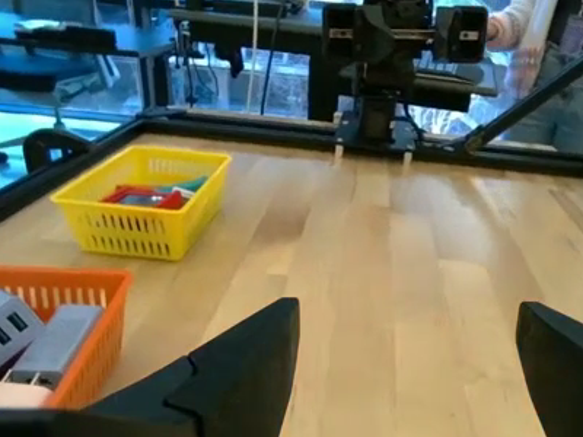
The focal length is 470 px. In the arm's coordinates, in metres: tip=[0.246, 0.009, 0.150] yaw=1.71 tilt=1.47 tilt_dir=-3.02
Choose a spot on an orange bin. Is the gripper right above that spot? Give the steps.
Orange bin: pixel (48, 286)
Where the gripper would land: below the image
Offset right in the image: about -0.201 m
Offset up in the image: about 0.166 m
Image right, in the arm's axes = (cos(yaw), sin(yaw)) = (cos(1.71), sin(1.71)) = (-0.139, 0.990)
Image up, in the arm's axes = (-sin(yaw), cos(yaw)) = (-0.990, -0.139)
Move = offset right * image right + offset up * image up = -0.201 * (-0.139, 0.990) + 0.166 * (-0.990, -0.139) = (-0.136, -0.222) m
Target = tip + move = (0.246, 0.009) + (-0.136, -0.222) = (0.110, -0.213) m
Length of the move = sqrt((-0.136)^2 + (-0.222)^2) = 0.260 m
Lined up (within 0.02 m)? 0.260 >= 0.02, so no
